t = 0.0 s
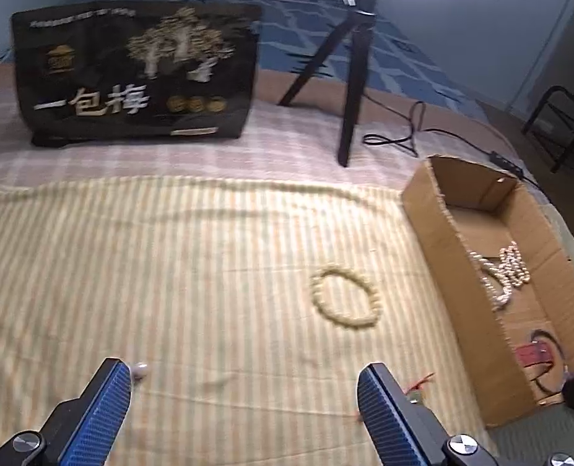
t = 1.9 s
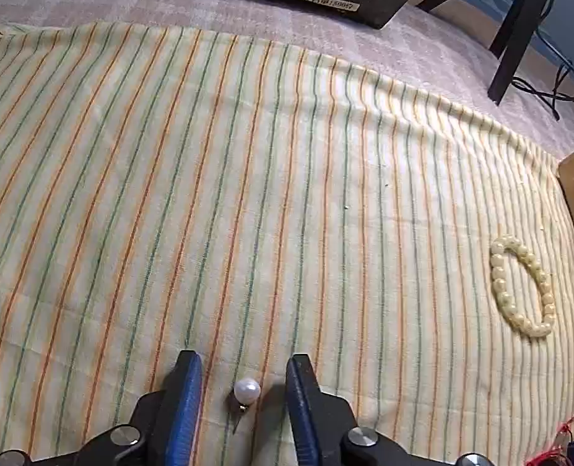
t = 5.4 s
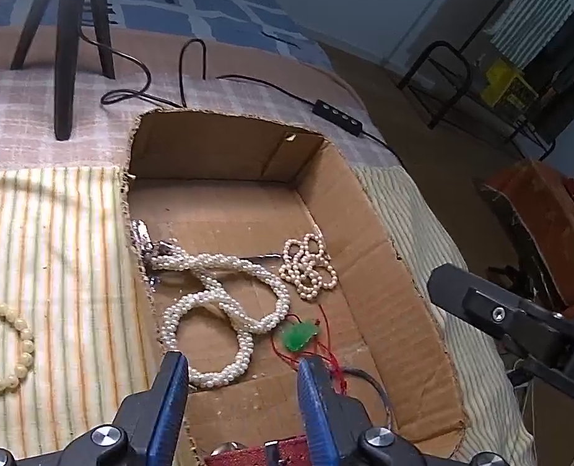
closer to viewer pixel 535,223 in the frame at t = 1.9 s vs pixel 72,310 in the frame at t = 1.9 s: Pixel 72,310 in the frame at t = 1.9 s
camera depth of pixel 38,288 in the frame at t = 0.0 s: 23 cm
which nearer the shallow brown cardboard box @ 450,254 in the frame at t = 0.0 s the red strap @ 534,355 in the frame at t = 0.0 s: The red strap
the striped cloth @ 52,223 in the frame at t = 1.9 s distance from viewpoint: 12 cm
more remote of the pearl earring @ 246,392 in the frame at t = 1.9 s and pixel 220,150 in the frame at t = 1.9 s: Pixel 220,150 in the frame at t = 1.9 s
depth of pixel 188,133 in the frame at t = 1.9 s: 15 cm
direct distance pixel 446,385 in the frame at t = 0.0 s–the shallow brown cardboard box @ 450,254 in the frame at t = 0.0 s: 11 cm
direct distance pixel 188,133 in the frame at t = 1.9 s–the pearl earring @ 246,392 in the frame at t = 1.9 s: 11 cm
